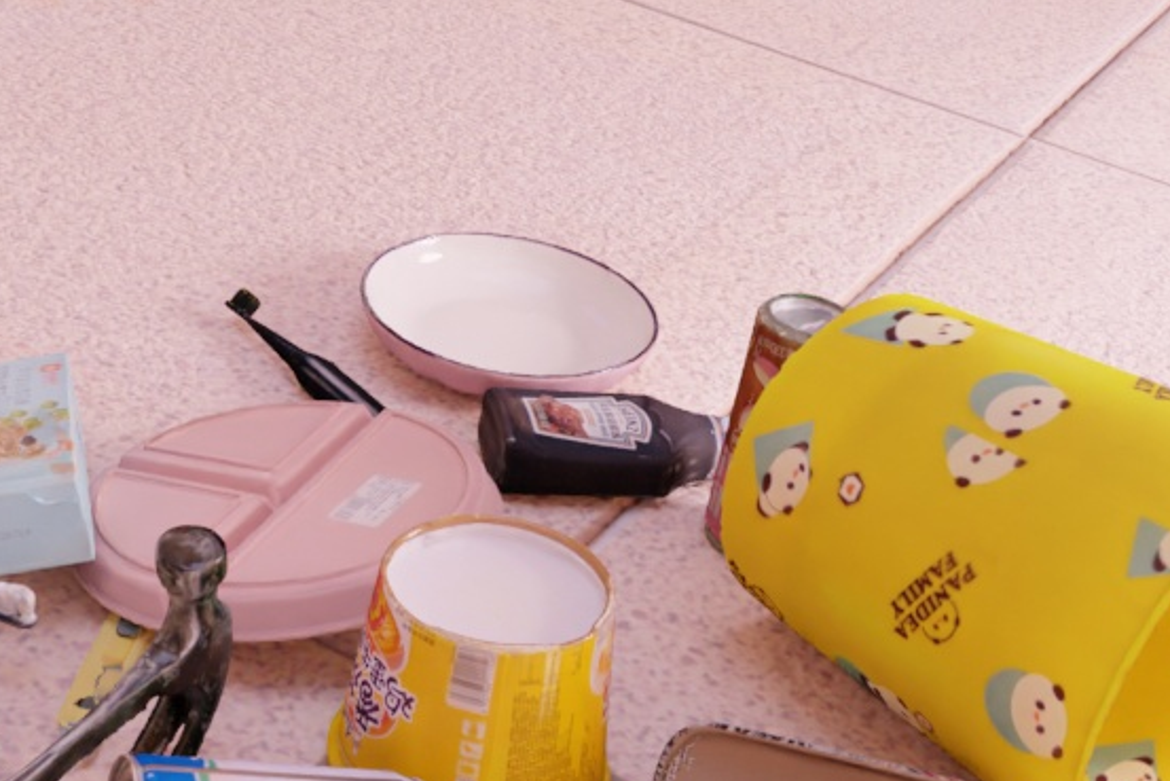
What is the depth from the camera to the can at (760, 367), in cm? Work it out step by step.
Edges: (830, 299), (707, 540)
Physical size across the line of sight: about 15.0 cm
Size in pixels = sqrt((830 - 707)^2 + (540 - 299)^2) = 271 px
Focal length: about 1940 px
Depth = focal length * physical size / size in pixels = 1940 * 15.0 / 271 = 107.4 cm
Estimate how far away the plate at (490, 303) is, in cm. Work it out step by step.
Edges: (368, 317), (652, 303)
Physical size across the line of sight: about 18.2 cm
Size in pixels = sqrt((652 - 368)^2 + (317 - 303)^2) = 284 px
Depth = focal length * physical size / size in pixels = 1940 * 18.2 / 284 = 124.3 cm
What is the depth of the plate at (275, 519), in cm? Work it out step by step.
Edges: (93, 508), (503, 508)
Physical size across the line of sight: about 21.6 cm
Size in pixels = 503 - 93 = 410 px
Depth = focal length * physical size / size in pixels = 1940 * 21.6 / 410 = 102.2 cm
